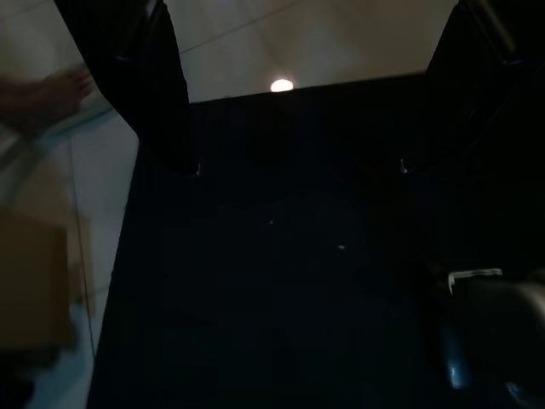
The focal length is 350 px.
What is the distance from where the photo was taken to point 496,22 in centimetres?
7.1

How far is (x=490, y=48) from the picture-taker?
0.072m

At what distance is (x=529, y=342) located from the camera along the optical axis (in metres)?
0.227

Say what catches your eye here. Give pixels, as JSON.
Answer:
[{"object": "black mat", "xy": [272, 256]}]

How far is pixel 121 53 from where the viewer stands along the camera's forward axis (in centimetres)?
6.6
